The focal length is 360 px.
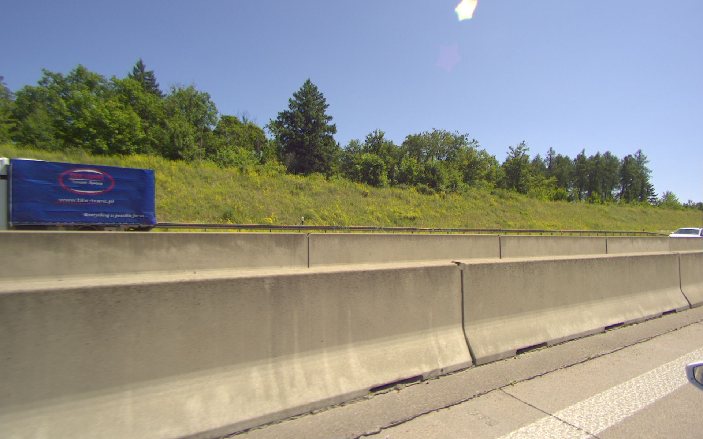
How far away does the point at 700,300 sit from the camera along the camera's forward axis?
7.41m

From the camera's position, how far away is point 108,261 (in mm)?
5541

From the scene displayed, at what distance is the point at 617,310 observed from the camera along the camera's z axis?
5.57 meters

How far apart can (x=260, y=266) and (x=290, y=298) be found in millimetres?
4146

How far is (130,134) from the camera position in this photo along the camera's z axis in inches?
1165

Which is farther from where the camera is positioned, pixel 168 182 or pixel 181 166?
pixel 181 166

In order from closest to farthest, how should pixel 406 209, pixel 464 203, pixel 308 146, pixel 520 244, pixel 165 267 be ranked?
1. pixel 165 267
2. pixel 520 244
3. pixel 406 209
4. pixel 464 203
5. pixel 308 146

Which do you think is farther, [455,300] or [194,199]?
[194,199]

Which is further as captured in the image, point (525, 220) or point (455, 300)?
point (525, 220)

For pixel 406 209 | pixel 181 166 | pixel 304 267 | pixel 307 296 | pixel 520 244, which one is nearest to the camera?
pixel 307 296

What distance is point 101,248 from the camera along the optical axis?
549 centimetres

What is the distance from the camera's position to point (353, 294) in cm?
316

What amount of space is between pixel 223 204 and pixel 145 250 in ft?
74.5

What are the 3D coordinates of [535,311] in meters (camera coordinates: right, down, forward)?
(2.30, 1.09, 4.57)

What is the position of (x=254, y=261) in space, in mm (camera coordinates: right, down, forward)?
(-1851, 696, 6696)

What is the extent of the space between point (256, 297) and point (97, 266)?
4206 millimetres

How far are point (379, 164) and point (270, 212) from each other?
1900 cm

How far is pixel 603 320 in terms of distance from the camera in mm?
5254

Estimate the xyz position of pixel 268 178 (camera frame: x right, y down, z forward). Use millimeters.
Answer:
(-7938, -3860, 33317)

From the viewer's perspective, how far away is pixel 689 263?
294 inches

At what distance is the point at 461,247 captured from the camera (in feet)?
31.6

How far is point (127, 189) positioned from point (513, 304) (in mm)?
14539

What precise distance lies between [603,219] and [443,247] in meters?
63.3
